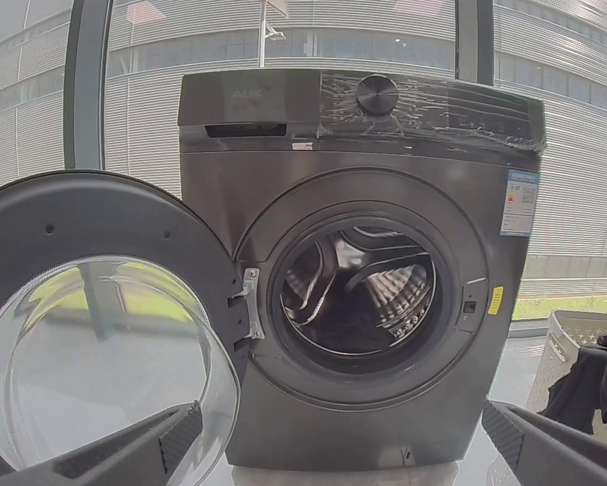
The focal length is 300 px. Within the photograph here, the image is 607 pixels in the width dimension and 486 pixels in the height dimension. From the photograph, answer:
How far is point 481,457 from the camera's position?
1.895ft

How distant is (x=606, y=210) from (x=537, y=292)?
561 millimetres

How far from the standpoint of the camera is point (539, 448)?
5.4 cm

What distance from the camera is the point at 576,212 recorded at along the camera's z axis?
1.04m

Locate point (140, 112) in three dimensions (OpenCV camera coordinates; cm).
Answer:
(-65.9, -52.1, 107.2)

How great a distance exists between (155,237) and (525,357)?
1.39 meters

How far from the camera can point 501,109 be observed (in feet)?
1.24

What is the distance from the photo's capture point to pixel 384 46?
96.5 centimetres

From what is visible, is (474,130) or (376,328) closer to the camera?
(474,130)

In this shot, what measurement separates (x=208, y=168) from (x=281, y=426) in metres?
0.52

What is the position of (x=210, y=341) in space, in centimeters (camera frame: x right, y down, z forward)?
(-10.7, 11.1, 32.5)

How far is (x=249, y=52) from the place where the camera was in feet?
3.31

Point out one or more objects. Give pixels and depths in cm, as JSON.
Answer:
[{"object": "machine", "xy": [365, 264], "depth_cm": 50.4}]

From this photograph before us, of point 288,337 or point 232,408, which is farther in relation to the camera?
point 288,337

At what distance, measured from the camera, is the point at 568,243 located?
3.544 ft

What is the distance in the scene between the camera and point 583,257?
3.644 feet

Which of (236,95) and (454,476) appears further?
(454,476)

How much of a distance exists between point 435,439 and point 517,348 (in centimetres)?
82.2
